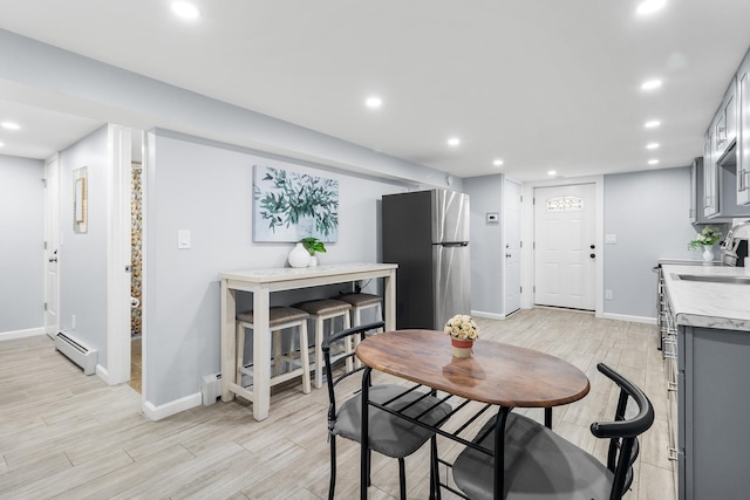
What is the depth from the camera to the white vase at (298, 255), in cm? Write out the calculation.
Edge pixels: (299, 242), (299, 268)
Physical size across the line of sight ≈ 22.5 cm
Size in pixels = 268 - 242 = 26 px
Focal length ≈ 360 px
Depth = focal length · physical size / size in pixels = 360 · 22.5 / 26 = 311.5 cm
